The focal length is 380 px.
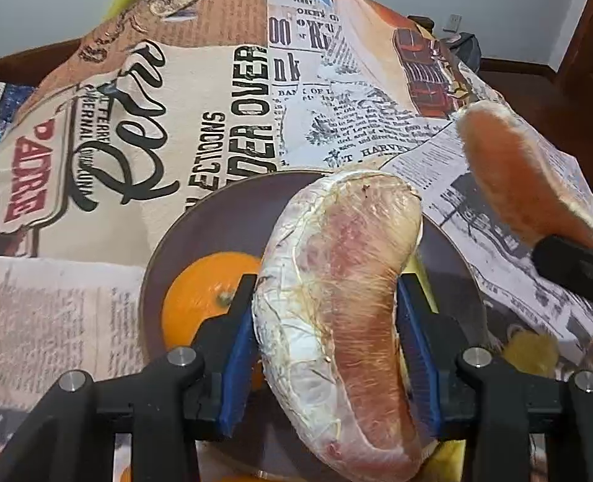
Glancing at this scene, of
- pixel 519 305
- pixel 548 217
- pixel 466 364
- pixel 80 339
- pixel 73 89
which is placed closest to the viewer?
pixel 466 364

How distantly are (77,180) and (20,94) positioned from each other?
63.6 centimetres

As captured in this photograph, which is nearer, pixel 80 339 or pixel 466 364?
pixel 466 364

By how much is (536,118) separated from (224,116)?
69.72 inches

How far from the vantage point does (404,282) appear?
110 millimetres

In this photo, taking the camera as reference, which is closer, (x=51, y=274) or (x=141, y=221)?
(x=51, y=274)

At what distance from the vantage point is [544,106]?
1.619m

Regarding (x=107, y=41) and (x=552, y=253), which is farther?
(x=107, y=41)

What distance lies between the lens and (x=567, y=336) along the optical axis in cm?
20.6

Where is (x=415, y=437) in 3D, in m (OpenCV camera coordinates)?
(0.032, 0.057, 0.094)

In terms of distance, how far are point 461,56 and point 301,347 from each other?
1.540m

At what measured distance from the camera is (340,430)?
9.0 centimetres

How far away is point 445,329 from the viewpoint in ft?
0.288

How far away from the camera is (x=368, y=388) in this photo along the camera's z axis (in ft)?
0.321

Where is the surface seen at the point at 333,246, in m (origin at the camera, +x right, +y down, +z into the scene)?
(0.011, 0.002, 0.111)

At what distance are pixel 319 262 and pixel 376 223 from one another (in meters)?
0.024

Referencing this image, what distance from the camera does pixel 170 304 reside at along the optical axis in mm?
161

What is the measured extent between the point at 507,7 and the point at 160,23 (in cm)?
181.1

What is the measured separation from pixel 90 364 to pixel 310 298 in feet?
0.485

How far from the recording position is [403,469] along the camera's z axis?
0.292 feet

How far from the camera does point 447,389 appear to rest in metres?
0.071

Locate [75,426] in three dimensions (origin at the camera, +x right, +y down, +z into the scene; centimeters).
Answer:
(-4.4, 3.8, 6.0)

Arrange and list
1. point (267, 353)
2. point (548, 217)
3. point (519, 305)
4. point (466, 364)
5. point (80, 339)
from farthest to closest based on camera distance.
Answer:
1. point (519, 305)
2. point (80, 339)
3. point (548, 217)
4. point (267, 353)
5. point (466, 364)
